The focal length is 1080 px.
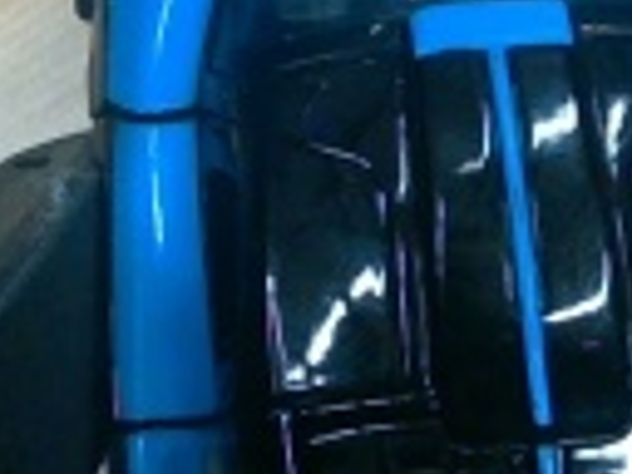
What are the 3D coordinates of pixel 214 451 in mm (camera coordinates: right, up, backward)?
(-7, -14, -74)

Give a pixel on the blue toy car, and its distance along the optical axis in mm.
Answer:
(491,140), 72 mm

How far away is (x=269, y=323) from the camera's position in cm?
7.4

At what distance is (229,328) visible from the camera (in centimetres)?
7.5

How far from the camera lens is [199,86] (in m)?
0.079

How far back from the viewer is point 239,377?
74 mm

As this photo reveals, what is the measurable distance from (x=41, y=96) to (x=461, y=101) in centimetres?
8.5

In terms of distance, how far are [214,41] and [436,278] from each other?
0.025 metres

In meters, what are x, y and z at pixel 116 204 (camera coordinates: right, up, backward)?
(-0.015, 0.002, -0.080)

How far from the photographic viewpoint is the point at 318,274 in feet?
0.242

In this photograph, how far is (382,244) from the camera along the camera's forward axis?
73 mm

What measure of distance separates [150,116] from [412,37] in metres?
0.020

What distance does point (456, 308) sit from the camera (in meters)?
0.070

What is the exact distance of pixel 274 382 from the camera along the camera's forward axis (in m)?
0.073

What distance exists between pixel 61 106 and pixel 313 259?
7.9 cm
